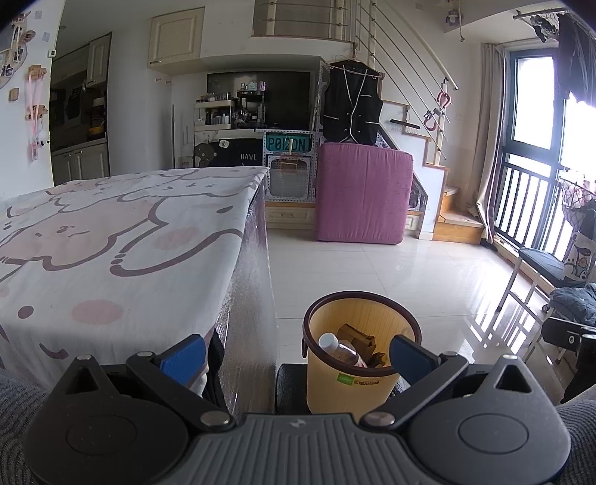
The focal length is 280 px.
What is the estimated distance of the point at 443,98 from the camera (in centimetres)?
191.3

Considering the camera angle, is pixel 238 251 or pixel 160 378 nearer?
pixel 160 378

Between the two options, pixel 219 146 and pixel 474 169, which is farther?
pixel 474 169

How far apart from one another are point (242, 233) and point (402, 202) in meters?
2.010

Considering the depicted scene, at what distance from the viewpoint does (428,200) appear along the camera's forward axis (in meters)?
2.279

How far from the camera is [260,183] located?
56.7cm

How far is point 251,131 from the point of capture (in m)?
2.109

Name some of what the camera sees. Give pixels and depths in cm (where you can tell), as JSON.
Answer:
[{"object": "yellow waste bin", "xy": [346, 388], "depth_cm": 46.8}, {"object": "table", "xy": [111, 238], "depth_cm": 28.4}, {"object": "pink mattress", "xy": [363, 194], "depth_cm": 204.2}, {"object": "clear plastic bottle", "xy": [341, 351]}]

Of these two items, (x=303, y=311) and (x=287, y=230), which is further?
(x=287, y=230)

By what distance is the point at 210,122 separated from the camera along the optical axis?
2.119 meters

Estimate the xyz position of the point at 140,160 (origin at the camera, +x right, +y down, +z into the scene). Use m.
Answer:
(-1.342, -0.739, 2.072)

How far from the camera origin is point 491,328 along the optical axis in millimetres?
1280

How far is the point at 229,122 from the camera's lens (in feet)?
6.991

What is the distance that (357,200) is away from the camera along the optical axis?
2057mm

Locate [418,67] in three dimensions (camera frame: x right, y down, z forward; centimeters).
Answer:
(98.4, -148.1, 182.6)

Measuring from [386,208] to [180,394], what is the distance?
85.45 inches

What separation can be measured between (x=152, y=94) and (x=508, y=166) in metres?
3.426

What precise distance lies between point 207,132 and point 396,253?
1.817m
